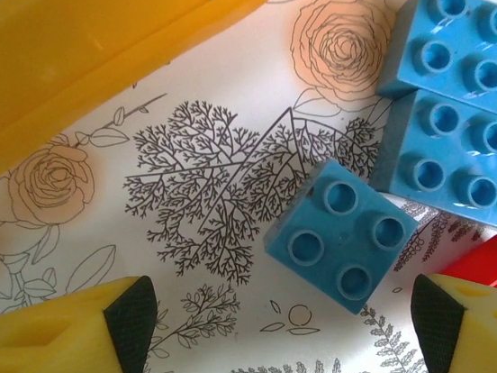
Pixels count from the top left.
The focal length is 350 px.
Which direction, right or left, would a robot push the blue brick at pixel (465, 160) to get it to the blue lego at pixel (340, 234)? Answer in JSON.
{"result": "left"}

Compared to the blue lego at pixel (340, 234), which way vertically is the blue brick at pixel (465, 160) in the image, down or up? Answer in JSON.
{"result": "up"}

